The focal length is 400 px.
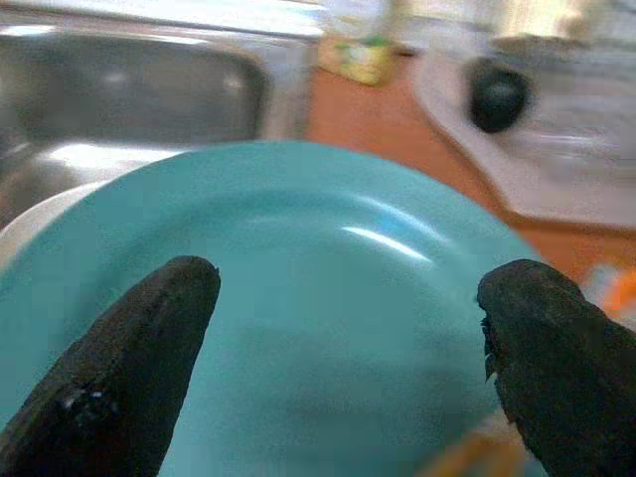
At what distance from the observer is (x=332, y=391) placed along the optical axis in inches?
6.06

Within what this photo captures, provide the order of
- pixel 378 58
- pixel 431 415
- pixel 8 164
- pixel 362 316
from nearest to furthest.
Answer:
pixel 431 415
pixel 362 316
pixel 378 58
pixel 8 164

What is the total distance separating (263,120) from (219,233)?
0.507 ft

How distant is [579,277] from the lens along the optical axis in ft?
0.75

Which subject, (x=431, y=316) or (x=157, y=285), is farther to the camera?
(x=431, y=316)

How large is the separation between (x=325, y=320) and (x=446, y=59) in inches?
13.18

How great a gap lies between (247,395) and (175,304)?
0.273 ft

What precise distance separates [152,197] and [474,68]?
25.7 cm

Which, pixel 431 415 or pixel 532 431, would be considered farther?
pixel 431 415

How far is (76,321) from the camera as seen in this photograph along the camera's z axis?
5.75 inches

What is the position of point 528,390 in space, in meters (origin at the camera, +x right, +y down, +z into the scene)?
(0.042, 0.031, 0.080)

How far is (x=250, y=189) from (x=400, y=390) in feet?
0.39

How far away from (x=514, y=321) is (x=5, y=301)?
0.511 feet

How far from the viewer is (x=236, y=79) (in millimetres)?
411

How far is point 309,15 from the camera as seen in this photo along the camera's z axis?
45.3cm

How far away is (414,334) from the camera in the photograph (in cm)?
17.6

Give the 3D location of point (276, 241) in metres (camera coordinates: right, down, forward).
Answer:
(-0.021, 0.003, 0.202)

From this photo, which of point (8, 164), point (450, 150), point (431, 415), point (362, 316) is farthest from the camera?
point (8, 164)

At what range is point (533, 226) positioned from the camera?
0.26 meters

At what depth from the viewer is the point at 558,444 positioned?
72mm

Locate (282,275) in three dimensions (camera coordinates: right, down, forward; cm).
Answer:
(-1.7, 1.9, 19.0)

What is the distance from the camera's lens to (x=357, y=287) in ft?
0.63

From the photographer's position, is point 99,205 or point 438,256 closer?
point 99,205
